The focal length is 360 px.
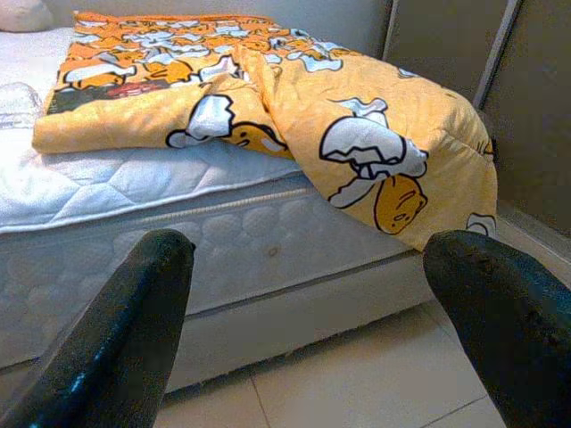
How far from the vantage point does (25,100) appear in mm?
604

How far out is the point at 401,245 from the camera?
0.731 meters

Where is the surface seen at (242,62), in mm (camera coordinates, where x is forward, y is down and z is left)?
(675, -275, 79)

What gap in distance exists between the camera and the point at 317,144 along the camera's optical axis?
53.3 cm

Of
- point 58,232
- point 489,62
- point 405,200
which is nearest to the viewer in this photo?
point 58,232

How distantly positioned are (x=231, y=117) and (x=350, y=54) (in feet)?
1.879

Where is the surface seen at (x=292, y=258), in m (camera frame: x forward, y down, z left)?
(0.641, 0.085, -0.013)

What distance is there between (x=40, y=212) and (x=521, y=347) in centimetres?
52.7

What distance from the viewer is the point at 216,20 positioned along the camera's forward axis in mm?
1390

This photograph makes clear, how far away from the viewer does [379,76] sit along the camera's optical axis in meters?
0.782

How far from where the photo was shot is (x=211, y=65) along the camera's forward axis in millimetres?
724

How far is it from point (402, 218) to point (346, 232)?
0.111 meters

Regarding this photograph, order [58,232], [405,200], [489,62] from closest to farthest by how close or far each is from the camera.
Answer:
1. [58,232]
2. [405,200]
3. [489,62]

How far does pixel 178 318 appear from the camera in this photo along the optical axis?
0.291ft

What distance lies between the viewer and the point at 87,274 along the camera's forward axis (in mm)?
516

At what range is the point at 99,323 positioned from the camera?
61 millimetres

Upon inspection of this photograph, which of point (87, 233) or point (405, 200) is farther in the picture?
point (405, 200)

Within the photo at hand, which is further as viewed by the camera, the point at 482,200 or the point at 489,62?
the point at 489,62

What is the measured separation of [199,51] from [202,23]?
0.464m

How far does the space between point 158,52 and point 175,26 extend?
43.8 cm

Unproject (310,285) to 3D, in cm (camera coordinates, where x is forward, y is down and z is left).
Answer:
(69.6, 14.5, -4.9)

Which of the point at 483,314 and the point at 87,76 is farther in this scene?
the point at 87,76

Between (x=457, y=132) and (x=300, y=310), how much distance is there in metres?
0.451
